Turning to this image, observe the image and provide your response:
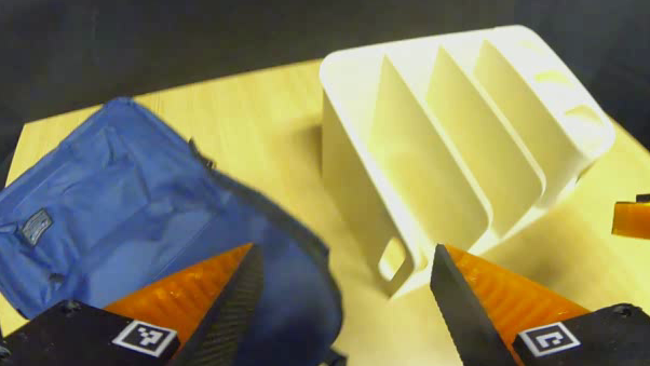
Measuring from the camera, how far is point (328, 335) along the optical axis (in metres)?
0.311

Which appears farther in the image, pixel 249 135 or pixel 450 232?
pixel 249 135

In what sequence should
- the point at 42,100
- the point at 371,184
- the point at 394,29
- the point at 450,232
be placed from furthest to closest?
the point at 394,29, the point at 42,100, the point at 450,232, the point at 371,184

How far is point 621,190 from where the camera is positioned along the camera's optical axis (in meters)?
0.446

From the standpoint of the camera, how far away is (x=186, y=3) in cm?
40.3

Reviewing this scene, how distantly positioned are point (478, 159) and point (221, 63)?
17.60 inches

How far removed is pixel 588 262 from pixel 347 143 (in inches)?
15.74

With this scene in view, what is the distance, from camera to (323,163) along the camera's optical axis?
45.1 cm

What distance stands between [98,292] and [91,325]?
279 millimetres

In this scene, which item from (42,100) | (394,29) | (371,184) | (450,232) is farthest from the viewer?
(394,29)

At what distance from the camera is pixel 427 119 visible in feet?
1.070

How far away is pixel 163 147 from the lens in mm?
360

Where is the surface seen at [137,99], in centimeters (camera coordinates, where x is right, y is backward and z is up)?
(-33.5, -53.2, 15.0)

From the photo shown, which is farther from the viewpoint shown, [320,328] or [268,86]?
[268,86]

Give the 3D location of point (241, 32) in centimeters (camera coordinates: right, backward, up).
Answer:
(-14.0, -49.5, 26.8)

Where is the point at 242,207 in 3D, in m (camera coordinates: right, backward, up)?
(-0.089, -0.368, -0.033)

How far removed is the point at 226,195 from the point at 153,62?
1.018 feet

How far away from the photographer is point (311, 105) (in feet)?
1.827

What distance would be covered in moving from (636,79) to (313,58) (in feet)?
3.469

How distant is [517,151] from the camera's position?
0.336 m

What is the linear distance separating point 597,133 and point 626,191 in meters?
0.210

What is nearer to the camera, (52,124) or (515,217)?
(515,217)

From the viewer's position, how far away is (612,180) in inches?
18.11
